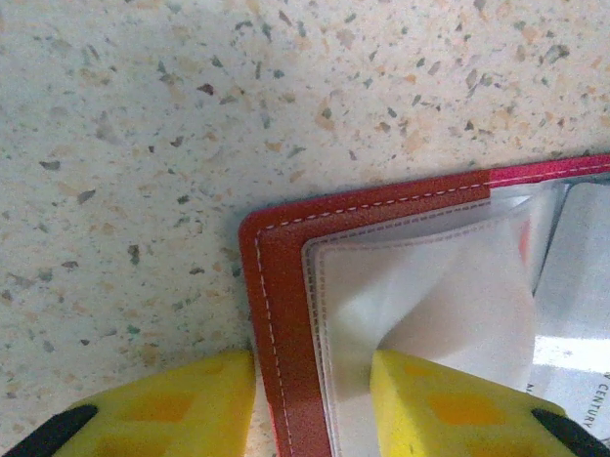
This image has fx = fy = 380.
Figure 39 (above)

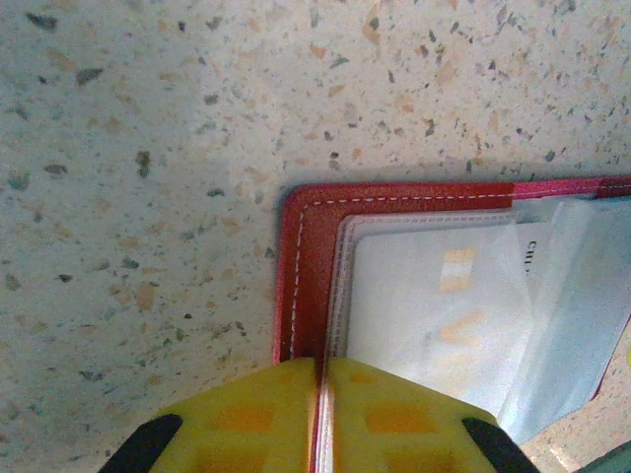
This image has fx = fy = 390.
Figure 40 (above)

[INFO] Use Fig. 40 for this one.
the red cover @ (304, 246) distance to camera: 8 cm.
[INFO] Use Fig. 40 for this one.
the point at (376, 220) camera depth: 8 cm.
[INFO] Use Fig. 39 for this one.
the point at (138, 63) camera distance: 7 cm.
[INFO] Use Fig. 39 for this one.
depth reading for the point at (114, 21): 6 cm.
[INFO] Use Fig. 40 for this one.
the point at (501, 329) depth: 11 cm.
